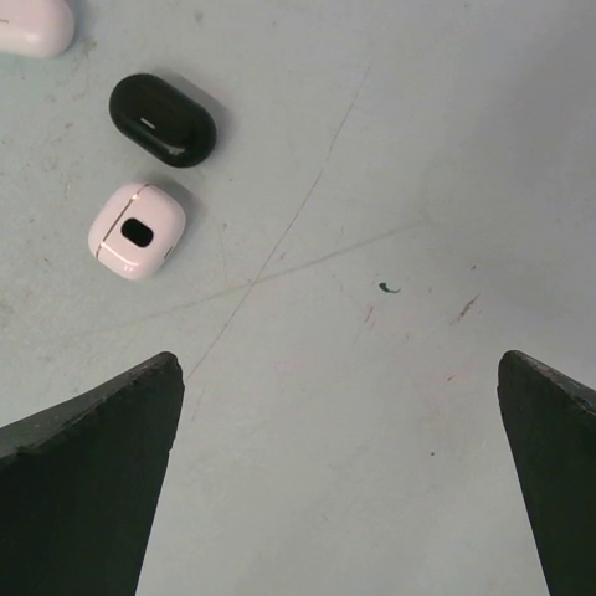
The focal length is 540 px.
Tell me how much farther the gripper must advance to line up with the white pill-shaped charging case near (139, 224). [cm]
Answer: 14
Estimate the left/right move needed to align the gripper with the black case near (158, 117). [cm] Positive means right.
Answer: -10
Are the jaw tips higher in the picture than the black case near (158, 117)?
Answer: no
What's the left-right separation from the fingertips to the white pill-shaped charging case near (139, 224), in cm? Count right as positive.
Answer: -11
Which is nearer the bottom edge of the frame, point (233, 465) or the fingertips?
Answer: point (233, 465)
